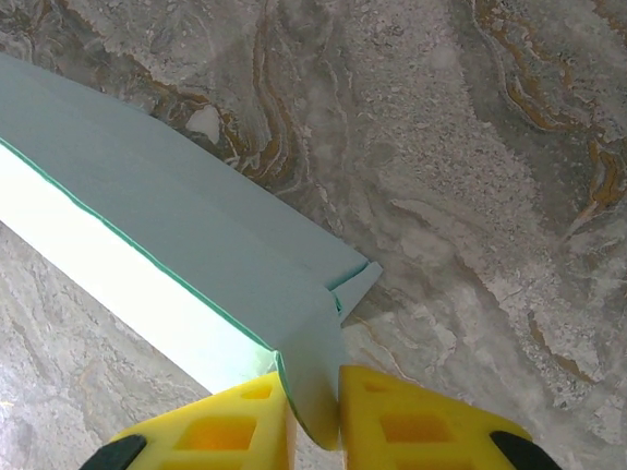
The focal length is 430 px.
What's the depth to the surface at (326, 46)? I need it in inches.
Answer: 8.6 inches
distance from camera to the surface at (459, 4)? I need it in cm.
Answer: 20.4 centimetres
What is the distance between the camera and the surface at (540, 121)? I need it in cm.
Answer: 19.4 centimetres
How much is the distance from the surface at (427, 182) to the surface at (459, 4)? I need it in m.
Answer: 0.088 metres
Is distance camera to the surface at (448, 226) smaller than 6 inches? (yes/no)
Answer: no
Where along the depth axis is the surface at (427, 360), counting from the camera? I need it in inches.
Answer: 8.0 inches
